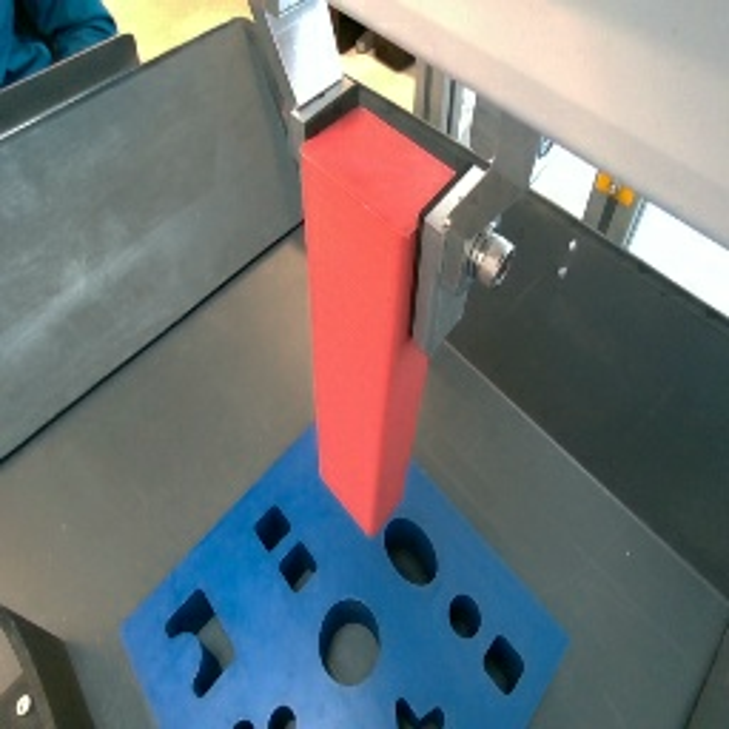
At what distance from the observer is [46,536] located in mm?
406

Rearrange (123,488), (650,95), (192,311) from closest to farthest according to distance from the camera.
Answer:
(650,95), (123,488), (192,311)

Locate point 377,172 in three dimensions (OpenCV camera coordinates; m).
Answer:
(0.006, -0.040, 0.122)

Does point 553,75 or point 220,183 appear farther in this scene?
point 220,183

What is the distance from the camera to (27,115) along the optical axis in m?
0.48

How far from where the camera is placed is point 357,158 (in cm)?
12.5

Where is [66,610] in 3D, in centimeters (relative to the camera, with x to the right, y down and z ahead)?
(-24.6, 15.7, 37.4)

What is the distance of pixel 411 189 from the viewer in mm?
119

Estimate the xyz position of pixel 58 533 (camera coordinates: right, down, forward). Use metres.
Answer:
(-0.275, 0.118, 0.406)

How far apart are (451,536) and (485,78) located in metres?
0.30

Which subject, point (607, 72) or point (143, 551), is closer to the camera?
point (607, 72)

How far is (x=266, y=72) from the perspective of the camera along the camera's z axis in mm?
574

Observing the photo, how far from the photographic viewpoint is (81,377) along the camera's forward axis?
0.48m

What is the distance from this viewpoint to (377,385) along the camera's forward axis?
153 millimetres

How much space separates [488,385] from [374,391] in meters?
0.33

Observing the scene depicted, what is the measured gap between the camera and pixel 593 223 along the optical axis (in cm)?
39.5

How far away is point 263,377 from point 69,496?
20.3 cm

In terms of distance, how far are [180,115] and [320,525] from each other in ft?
1.35

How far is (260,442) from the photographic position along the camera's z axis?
0.44 meters

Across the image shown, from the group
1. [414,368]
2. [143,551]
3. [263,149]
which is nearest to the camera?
[414,368]

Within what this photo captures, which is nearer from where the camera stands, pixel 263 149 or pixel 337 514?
pixel 337 514

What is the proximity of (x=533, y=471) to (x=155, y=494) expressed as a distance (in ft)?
1.18

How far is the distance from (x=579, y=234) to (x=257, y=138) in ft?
1.30
